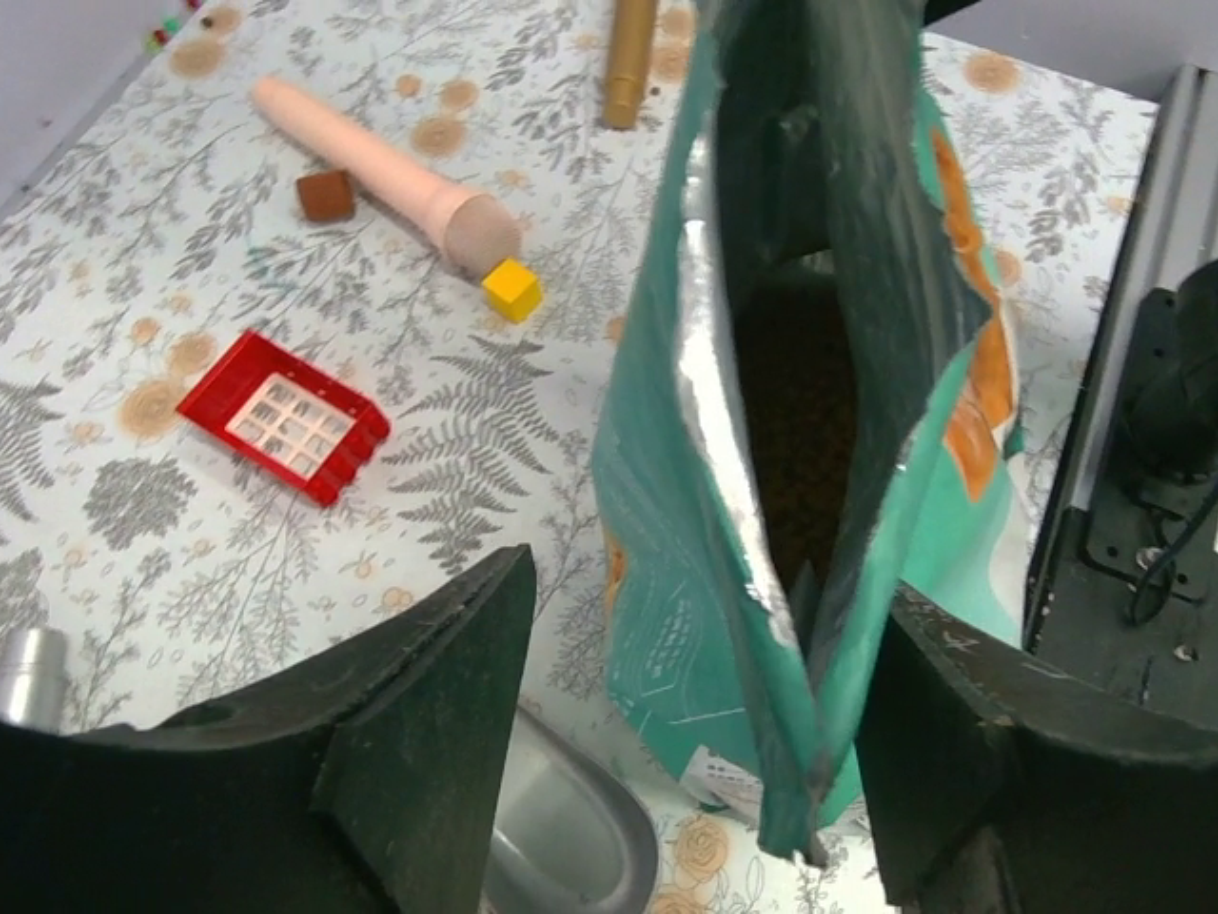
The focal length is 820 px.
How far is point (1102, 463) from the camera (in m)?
0.49
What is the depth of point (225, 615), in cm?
45.3
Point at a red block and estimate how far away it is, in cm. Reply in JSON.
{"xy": [282, 417], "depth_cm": 49.6}
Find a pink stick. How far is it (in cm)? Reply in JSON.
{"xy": [387, 170], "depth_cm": 52.7}
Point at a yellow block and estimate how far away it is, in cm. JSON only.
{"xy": [512, 290], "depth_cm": 50.5}
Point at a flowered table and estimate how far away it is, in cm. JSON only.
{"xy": [75, 516], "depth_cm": 47.3}
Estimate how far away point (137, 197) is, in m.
0.56
